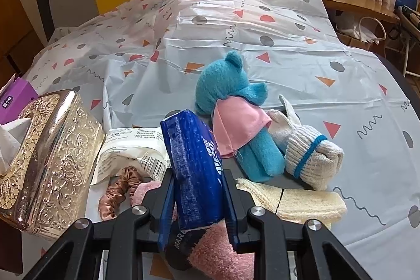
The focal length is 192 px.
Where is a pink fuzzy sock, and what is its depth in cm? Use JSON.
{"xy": [218, 257], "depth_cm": 11.5}
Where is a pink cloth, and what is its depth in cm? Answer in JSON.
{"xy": [236, 126], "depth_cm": 19.2}
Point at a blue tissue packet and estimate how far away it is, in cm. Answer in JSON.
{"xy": [191, 170], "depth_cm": 10.3}
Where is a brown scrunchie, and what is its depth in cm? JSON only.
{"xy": [117, 191], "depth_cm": 19.0}
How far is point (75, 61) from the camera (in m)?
0.464
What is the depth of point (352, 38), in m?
0.537
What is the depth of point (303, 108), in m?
0.232
